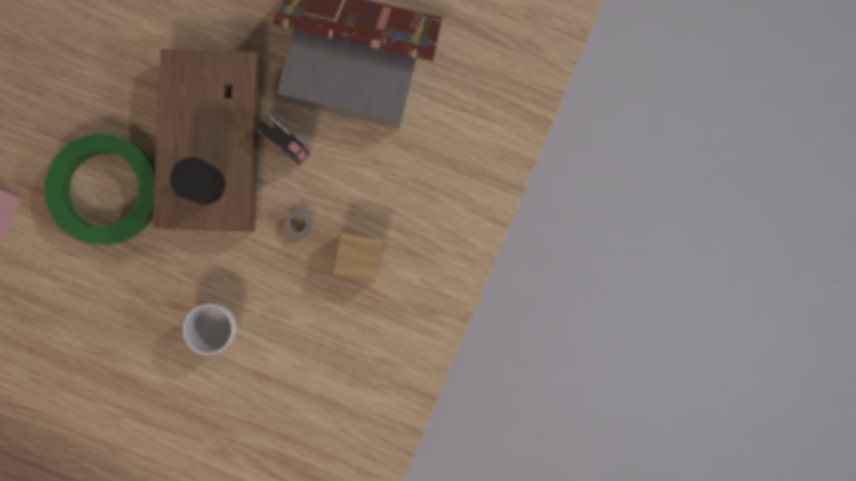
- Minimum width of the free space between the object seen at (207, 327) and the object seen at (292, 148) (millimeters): 159 millimetres
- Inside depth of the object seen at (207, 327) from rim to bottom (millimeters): 42 millimetres
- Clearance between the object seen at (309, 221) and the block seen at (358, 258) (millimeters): 31 millimetres
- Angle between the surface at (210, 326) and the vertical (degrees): 90 degrees
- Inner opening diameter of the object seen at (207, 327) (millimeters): 45 millimetres
